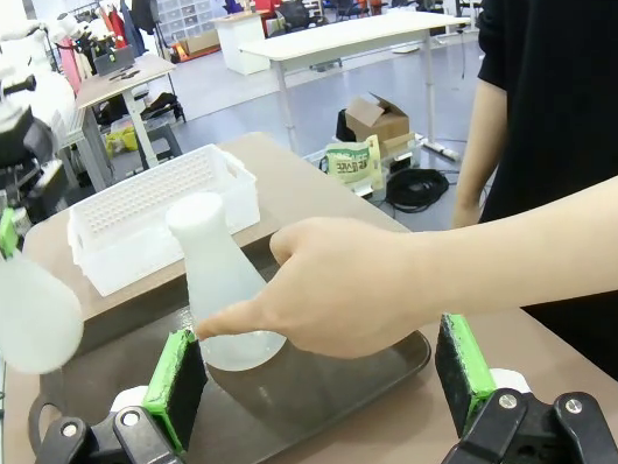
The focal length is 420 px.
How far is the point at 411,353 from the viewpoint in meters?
0.392

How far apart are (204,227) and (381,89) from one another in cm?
392.4

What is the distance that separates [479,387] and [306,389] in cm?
31.6

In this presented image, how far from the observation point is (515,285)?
212 millimetres

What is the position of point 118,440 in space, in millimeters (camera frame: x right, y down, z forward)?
(-45, 49, 84)

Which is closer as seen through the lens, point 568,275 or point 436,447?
point 568,275

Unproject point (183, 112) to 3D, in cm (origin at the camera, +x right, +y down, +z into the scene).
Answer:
(-132.6, -126.5, 423.5)

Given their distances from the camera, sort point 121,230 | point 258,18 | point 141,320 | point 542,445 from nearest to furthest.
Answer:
1. point 542,445
2. point 141,320
3. point 121,230
4. point 258,18

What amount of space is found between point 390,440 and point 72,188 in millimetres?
2834

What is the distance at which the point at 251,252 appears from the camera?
54.7 cm

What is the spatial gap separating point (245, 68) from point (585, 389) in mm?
5381

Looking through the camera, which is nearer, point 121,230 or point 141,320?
point 141,320

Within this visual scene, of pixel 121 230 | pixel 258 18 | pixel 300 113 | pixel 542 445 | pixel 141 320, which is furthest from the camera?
pixel 258 18

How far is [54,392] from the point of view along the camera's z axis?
1.332 feet

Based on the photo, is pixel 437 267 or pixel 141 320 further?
pixel 141 320

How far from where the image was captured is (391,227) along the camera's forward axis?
0.575 m

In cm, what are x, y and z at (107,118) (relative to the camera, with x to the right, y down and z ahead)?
(-205.1, -116.2, 388.8)

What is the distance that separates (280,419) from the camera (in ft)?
1.196

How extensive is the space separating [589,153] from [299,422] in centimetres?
36.7

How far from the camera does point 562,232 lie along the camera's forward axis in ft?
0.670

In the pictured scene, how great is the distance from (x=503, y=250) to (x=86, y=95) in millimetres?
2537

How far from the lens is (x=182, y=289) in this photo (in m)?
0.518

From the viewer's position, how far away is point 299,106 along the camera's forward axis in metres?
3.853
